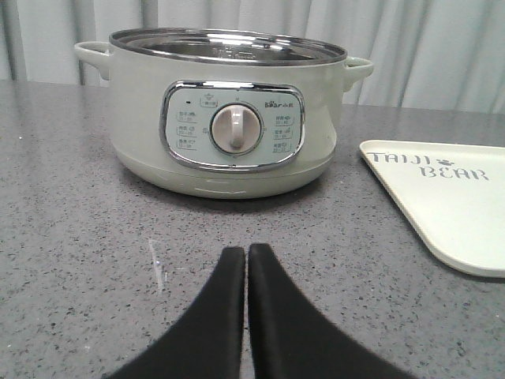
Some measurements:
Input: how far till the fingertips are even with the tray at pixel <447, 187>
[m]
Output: 0.29
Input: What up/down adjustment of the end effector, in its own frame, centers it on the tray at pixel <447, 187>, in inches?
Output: down by 4
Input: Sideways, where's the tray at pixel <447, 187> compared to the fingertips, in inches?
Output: right by 9
